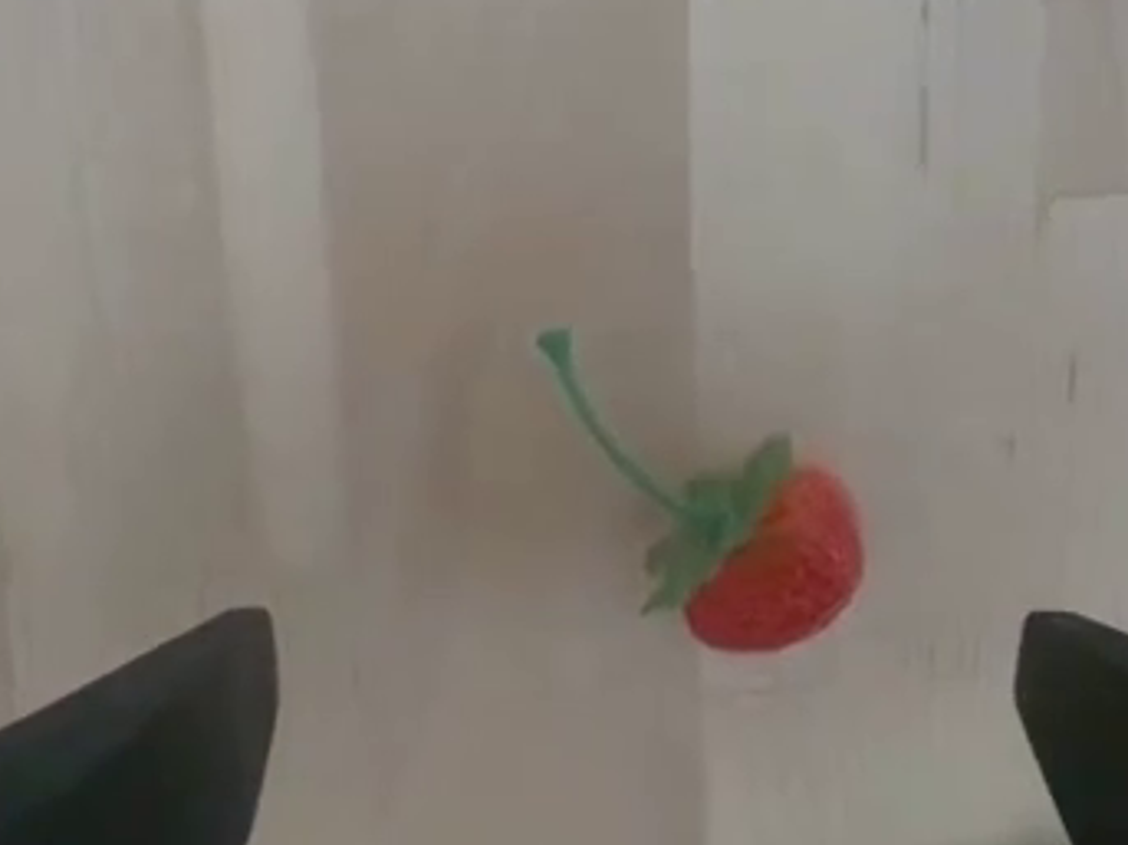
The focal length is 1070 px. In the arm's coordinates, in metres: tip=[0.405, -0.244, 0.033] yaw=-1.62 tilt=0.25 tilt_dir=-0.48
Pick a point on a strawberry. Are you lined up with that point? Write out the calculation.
Strawberry: at (774, 560)
Spot straight below the gripper: (566, 585)
Offset right in the picture: about 0.024 m
Offset up in the picture: about 0.006 m
Picture right, in the arm's axes = (cos(yaw), sin(yaw)) = (cos(-1.62), sin(-1.62)) = (-0.049, -0.999)
Picture up, in the arm's axes = (-sin(yaw), cos(yaw)) = (0.999, -0.049)
Move = offset right * picture right + offset up * picture up = 0.024 * (-0.049, -0.999) + 0.006 * (0.999, -0.049) = (0.005, -0.024) m
New position = tip + move = (0.405, -0.244) + (0.005, -0.024) = (0.410, -0.268) m
Distance to move = sqrt(0.005^2 + (-0.024)^2) = 0.025 m
Lined up (within 0.02 m)? 0.025 >= 0.02, so no
